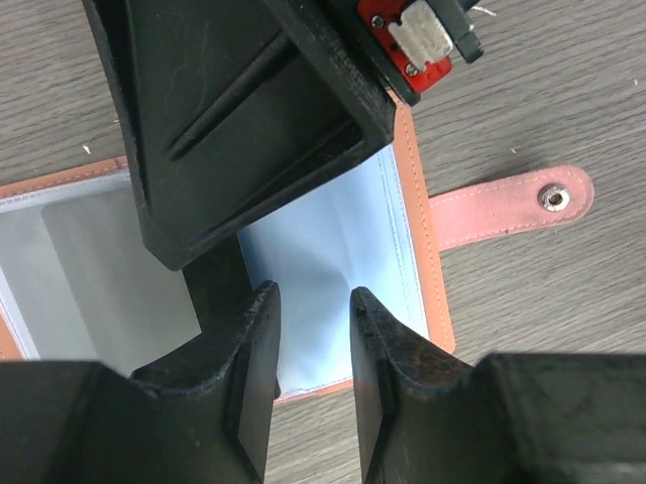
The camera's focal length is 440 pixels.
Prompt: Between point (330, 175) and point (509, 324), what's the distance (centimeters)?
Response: Just about 13.4 cm.

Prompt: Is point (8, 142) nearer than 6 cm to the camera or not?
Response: no

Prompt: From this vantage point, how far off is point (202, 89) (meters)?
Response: 0.091 m from the camera.

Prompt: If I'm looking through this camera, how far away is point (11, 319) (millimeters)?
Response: The depth is 146 mm.

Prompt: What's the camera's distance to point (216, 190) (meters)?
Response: The depth is 0.104 m.

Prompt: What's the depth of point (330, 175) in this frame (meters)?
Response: I'd estimate 0.086 m.

